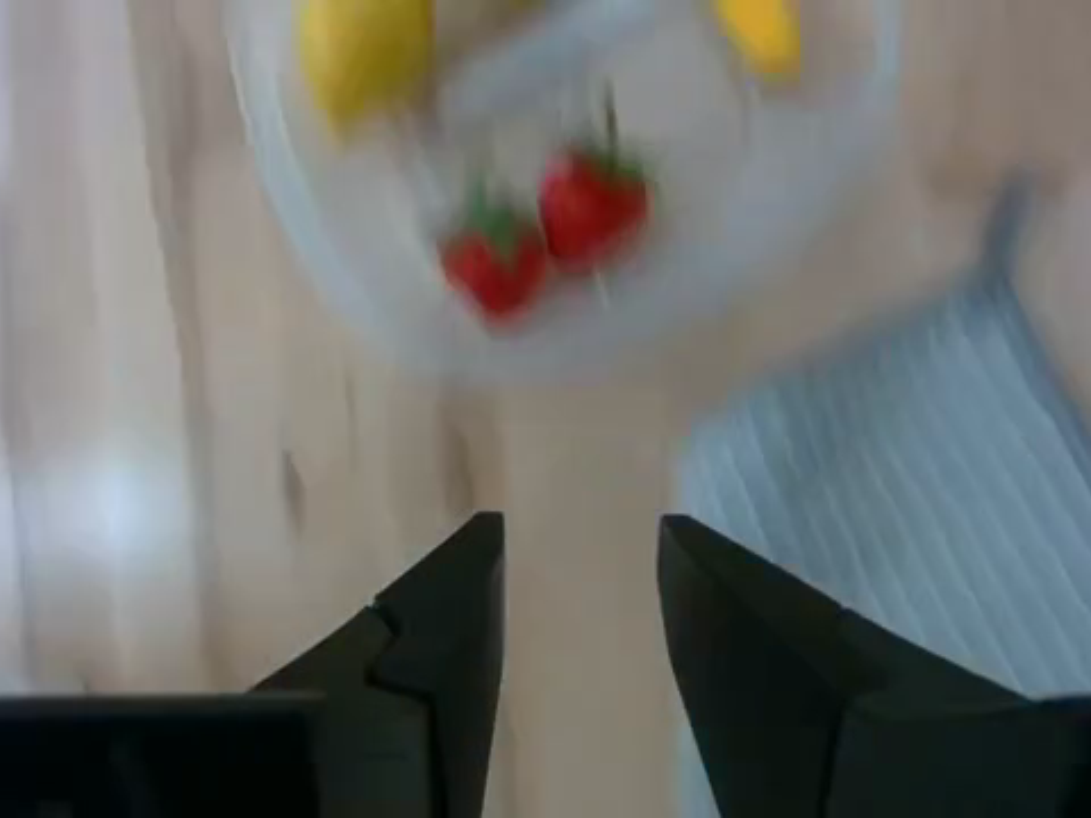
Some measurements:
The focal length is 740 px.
Find the true width of the strawberry @ 492,253. Measure in centimetres. Roughly is fine.
About 4 centimeters.
Please report the distance between the lens and the strawberry @ 492,253. Measure in centimetres. Roughly is fine.
About 24 centimeters.
